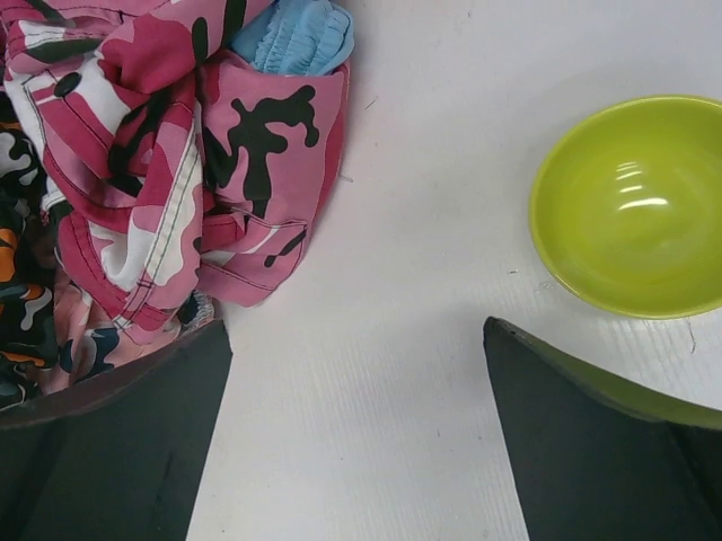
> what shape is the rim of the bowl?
The bowl's rim is round.
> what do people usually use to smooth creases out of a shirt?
An iron
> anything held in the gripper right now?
No, there is nothing between the gripper's fingers.
> Estimate the real-world distance between the point at (507, 431) and the lime-green bowl located at (633, 203).
~7.3 inches
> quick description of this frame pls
A pile of patterned cloth sits on the left of a white surface and a shiny lime-green bowl on the right, with two dark gripper fingers in the foreground.
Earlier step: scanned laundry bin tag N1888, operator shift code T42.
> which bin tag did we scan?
N1888
> What's the as-the-crow-flies distance from the point at (80, 462) to the point at (438, 312)?
~10.2 inches
> Give an estimate of the distance between the light-blue cloth located at (296, 34) and the pink camouflage cloth located at (169, 169).
~4.9 inches
